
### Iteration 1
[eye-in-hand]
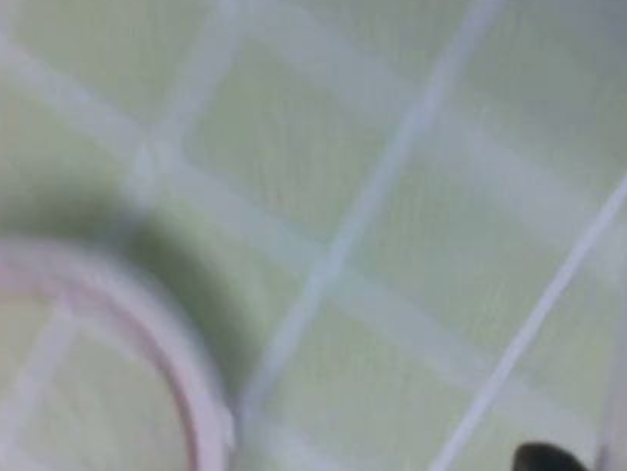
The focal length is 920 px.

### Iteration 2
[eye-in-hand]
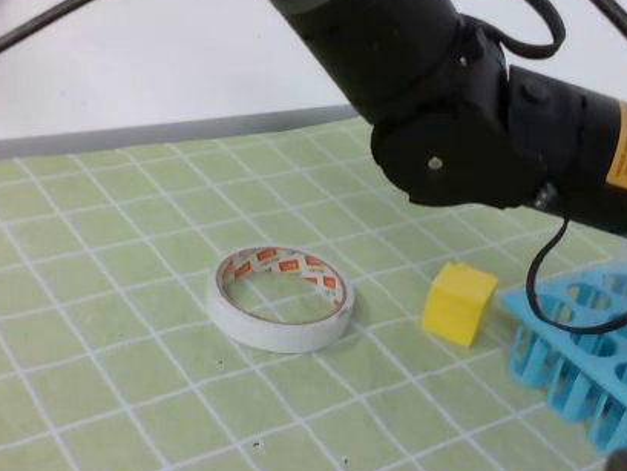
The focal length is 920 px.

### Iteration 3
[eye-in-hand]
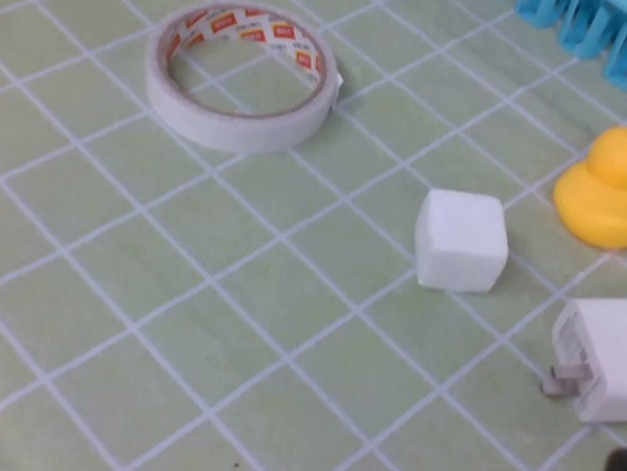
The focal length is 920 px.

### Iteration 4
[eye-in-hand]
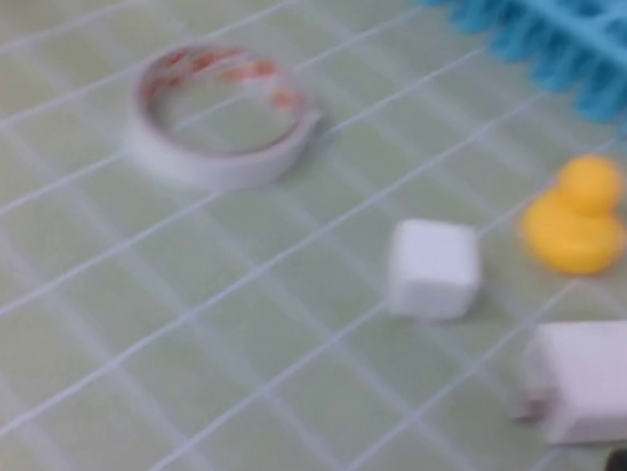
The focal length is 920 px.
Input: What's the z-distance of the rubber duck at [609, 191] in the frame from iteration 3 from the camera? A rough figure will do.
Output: 44 cm
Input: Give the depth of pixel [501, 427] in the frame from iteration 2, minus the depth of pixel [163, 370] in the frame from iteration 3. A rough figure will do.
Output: 17 cm
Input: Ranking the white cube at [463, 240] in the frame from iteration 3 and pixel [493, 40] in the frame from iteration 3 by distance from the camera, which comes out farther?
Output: pixel [493, 40] in the frame from iteration 3
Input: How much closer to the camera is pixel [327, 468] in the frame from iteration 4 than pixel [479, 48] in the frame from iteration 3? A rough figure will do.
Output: 17 cm
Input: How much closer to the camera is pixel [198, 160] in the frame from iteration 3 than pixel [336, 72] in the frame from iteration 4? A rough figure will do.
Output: 9 cm
